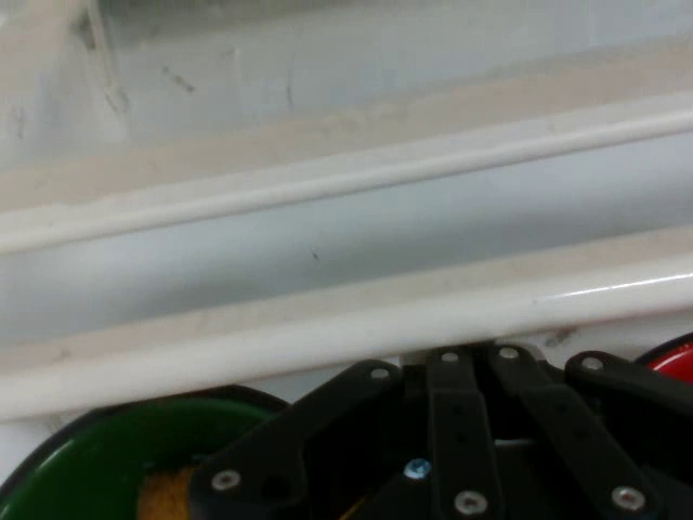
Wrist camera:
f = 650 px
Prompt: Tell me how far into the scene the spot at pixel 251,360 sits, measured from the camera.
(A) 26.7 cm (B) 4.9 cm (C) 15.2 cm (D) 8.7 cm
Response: C

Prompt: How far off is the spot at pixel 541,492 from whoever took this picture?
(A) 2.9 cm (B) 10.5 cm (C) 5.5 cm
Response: B

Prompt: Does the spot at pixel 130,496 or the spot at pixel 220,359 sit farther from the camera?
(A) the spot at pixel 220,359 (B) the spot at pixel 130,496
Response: B

